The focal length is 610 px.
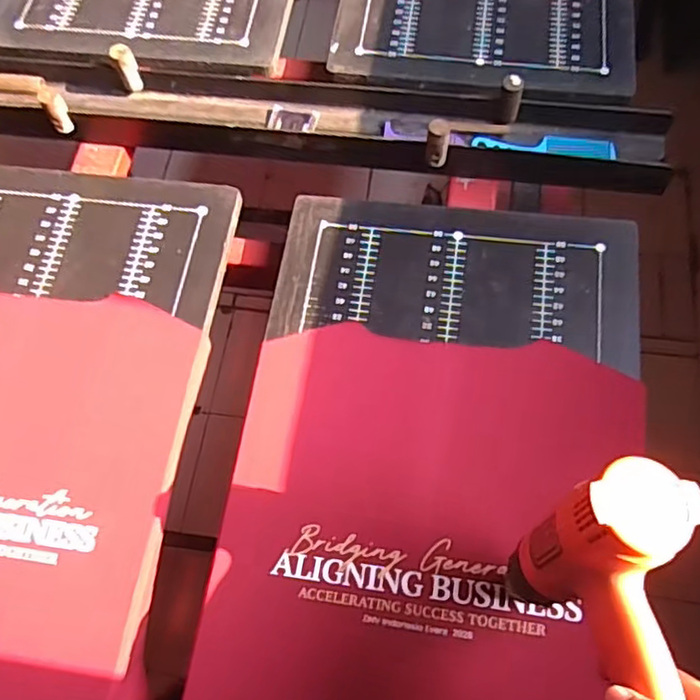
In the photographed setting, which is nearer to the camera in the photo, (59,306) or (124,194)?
(59,306)

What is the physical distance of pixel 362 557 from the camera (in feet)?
1.849

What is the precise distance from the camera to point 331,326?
68.1cm

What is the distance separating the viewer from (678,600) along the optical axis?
1.348m

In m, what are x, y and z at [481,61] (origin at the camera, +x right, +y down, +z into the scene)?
(0.177, -0.379, 0.859)

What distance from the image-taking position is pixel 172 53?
2.929 feet

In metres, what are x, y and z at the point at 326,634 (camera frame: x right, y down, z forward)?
(-0.022, 0.263, 0.537)

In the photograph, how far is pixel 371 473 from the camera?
601mm

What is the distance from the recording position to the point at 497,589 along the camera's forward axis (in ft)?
1.771

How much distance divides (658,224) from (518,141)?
1.224 meters

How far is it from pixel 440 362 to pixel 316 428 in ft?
0.491

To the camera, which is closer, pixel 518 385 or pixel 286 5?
pixel 518 385

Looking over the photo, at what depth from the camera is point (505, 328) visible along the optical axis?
0.663 m

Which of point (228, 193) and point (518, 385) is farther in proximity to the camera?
point (228, 193)

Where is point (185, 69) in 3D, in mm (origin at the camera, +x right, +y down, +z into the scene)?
(-221, -373, 879)

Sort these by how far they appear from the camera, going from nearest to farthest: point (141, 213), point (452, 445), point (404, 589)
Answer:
point (404, 589)
point (452, 445)
point (141, 213)

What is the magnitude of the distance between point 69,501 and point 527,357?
490 millimetres

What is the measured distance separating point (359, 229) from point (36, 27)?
57.8 cm

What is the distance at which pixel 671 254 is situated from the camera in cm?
179.0

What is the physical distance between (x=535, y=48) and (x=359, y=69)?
237 mm

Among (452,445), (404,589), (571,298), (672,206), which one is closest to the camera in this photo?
(404,589)

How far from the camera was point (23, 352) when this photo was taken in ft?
2.256

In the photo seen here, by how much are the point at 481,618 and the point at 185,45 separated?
0.830 meters
